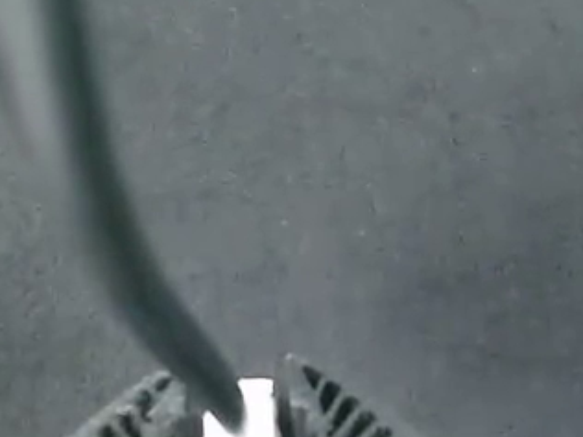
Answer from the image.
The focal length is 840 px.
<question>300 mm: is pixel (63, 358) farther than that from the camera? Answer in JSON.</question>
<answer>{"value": false}</answer>
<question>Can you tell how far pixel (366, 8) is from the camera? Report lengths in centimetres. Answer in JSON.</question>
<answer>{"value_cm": 26.0}</answer>
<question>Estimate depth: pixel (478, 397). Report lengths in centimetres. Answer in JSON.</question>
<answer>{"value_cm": 23.2}</answer>
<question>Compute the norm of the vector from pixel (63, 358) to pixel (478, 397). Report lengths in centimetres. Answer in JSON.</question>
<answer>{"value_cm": 11.5}</answer>
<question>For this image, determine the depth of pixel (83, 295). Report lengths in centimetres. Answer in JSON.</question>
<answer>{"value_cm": 23.1}</answer>
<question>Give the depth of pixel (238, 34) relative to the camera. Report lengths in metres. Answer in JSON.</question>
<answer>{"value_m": 0.255}</answer>
